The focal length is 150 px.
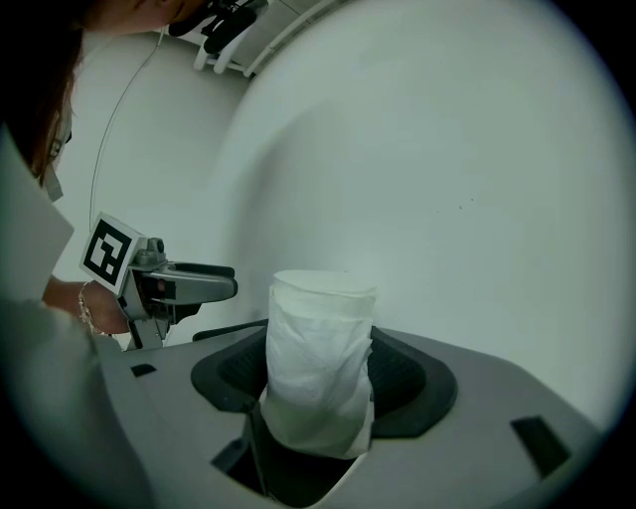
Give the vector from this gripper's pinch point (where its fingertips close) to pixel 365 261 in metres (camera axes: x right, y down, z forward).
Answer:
(0.047, -0.046, 0.021)

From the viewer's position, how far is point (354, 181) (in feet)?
0.453

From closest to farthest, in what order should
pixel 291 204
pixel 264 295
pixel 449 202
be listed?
pixel 449 202 → pixel 291 204 → pixel 264 295

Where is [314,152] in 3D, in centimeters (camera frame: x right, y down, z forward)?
(-0.6, -13.4, 17.8)

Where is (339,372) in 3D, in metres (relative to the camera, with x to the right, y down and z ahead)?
(0.011, 0.063, 0.068)

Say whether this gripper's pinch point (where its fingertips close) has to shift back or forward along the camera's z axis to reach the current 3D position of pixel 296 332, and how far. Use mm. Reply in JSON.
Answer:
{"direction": "back", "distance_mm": 36}

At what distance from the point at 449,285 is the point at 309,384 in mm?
107

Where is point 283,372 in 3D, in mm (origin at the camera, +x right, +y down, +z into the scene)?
(-19, 63, 67)

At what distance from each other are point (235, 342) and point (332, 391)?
5.9cm

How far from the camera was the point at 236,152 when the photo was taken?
0.445m

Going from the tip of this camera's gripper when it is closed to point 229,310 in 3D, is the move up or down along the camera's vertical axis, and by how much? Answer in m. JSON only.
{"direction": "down", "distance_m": 0.092}

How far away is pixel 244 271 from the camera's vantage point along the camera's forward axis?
28.5 cm

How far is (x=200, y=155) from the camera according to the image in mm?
711

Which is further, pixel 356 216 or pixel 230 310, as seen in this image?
pixel 230 310

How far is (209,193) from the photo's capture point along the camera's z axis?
677 millimetres

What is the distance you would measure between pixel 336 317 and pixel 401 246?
2.98 inches

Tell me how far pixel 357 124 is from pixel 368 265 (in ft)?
0.513

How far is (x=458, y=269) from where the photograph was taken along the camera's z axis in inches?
3.15

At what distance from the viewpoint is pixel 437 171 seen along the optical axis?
0.089 m

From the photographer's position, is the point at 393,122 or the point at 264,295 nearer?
the point at 393,122

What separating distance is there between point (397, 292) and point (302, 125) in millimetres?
271

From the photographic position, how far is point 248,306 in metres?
0.268

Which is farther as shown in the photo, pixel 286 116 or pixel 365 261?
pixel 286 116

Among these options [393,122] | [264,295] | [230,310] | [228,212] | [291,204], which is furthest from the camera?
[228,212]

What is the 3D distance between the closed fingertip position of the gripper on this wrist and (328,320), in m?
0.041

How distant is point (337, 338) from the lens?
71 millimetres

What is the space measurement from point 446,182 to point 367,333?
0.390 feet
